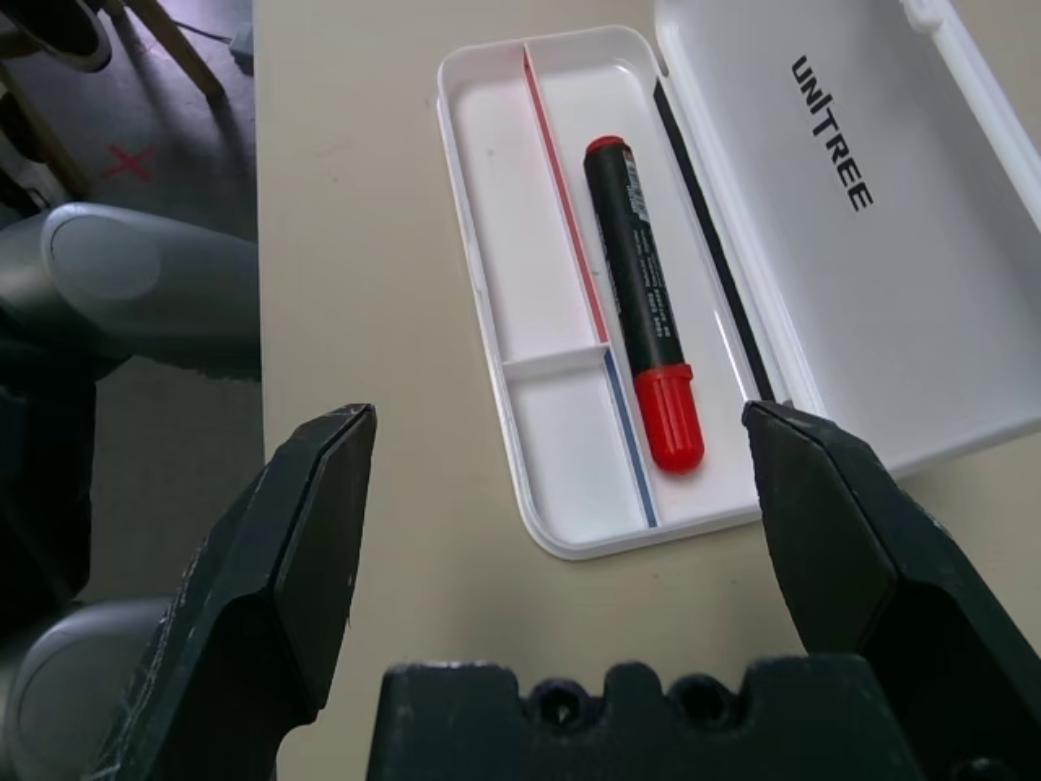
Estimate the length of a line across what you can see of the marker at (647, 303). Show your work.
Actual size ≈ 1.6 cm
Edge pixels: (618, 310), (667, 299)
Apparent size = √((667 − 618)² + (310 − 299)²) = 50 px
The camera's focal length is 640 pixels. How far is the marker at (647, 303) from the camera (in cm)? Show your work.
Distance = focal length × actual size / apparent size = 640 × 1.6 / 50 = 20.5 cm
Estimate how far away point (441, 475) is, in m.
0.21
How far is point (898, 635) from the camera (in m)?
0.08
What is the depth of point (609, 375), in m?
0.21
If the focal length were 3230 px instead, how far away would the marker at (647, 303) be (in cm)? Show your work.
Distance = focal length × actual size / apparent size = 3230 × 1.6 / 50 = 103.4 cm
